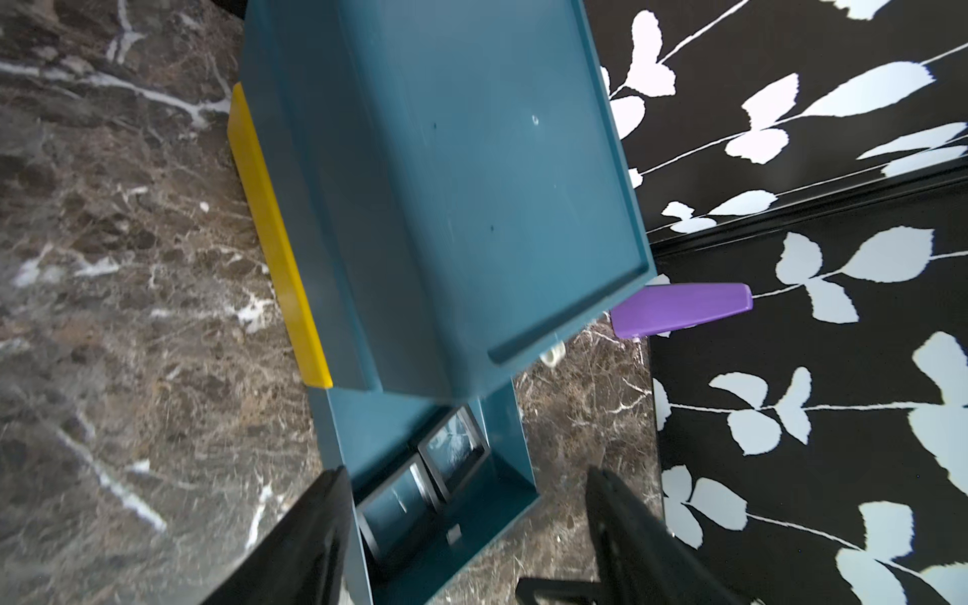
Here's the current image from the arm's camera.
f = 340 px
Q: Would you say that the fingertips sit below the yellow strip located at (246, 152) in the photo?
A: Yes.
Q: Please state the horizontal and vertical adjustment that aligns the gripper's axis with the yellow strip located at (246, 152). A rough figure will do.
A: It's 0.16 m to the left and 0.06 m up in the gripper's frame.
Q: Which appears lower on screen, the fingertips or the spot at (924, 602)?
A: The spot at (924, 602) is lower in the image.
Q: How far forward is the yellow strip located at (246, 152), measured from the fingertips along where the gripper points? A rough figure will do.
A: Estimated 0.20 m.
